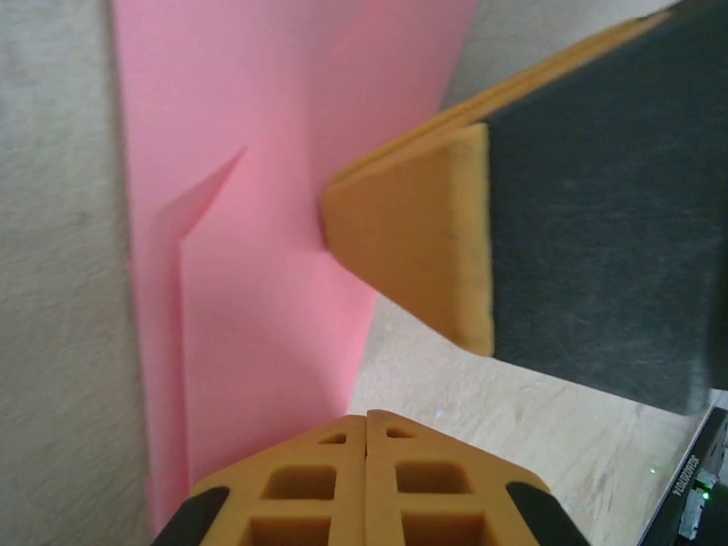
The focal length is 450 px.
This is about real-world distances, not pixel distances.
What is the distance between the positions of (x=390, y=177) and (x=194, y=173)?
33 mm

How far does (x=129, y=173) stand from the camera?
68 millimetres

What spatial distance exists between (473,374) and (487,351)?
7.5 cm

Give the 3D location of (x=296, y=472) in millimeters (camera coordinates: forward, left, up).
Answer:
(72, 11, -32)

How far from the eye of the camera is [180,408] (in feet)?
0.26

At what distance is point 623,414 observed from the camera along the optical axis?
24.3 centimetres

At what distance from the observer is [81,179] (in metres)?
0.06

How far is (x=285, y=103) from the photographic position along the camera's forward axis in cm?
8.3

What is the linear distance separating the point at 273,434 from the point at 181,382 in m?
0.03

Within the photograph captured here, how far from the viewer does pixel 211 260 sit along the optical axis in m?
0.08

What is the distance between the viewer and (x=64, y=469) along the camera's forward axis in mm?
69

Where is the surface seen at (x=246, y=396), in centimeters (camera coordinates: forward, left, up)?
(8.8, 2.3, -2.4)

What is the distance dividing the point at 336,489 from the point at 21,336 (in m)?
0.05

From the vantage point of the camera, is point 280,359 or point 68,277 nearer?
point 68,277

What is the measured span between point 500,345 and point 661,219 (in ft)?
0.09

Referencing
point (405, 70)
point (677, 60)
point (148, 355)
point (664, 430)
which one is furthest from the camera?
point (664, 430)

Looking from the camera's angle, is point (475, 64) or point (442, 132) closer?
point (442, 132)

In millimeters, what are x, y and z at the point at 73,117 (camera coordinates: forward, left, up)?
(62, 41, 22)

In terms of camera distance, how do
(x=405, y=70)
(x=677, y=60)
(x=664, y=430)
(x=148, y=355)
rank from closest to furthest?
(x=677, y=60)
(x=148, y=355)
(x=405, y=70)
(x=664, y=430)

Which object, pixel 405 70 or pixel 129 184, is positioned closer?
pixel 129 184

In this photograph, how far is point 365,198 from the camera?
7.6cm

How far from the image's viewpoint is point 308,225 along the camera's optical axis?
91 mm
